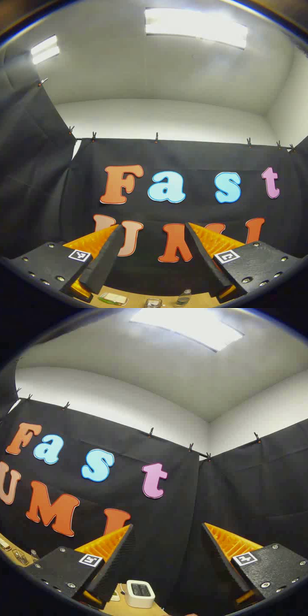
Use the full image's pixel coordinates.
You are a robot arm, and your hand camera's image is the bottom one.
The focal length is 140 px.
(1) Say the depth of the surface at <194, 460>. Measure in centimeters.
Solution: From the lens, the surface at <194, 460> is about 87.6 cm away.
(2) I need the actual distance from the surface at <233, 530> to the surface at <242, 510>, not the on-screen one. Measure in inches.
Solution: The distance from the surface at <233, 530> to the surface at <242, 510> is 5.0 in.
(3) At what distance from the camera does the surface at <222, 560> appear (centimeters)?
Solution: In this image, the depth of the surface at <222, 560> is roughly 6.6 cm.
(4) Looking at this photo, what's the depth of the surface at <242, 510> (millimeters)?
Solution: The range from the camera to the surface at <242, 510> is 523 mm.
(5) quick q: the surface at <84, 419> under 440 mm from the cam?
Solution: No
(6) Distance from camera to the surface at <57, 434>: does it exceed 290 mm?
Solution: Yes
